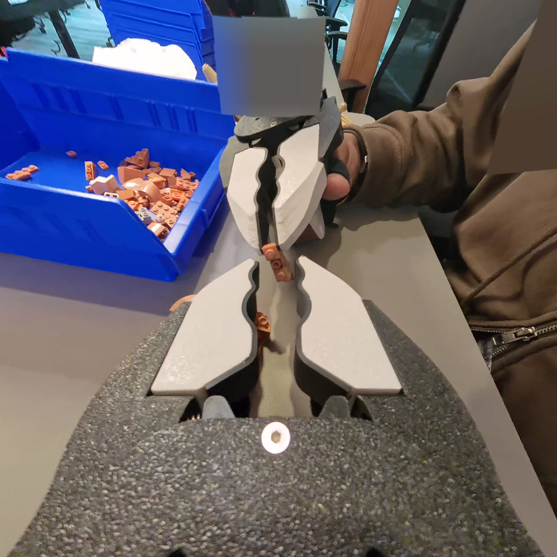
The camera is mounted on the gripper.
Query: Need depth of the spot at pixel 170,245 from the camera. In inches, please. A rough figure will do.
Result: 7 inches.
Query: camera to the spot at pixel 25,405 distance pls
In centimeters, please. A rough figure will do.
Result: 16 centimeters.
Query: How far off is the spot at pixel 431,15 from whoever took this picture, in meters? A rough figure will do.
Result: 1.07 meters.
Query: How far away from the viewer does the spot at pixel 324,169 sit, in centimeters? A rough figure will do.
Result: 14 centimeters.
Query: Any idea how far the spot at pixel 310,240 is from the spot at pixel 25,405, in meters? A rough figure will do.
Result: 0.27 meters.
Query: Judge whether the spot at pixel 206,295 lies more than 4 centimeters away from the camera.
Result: Yes.
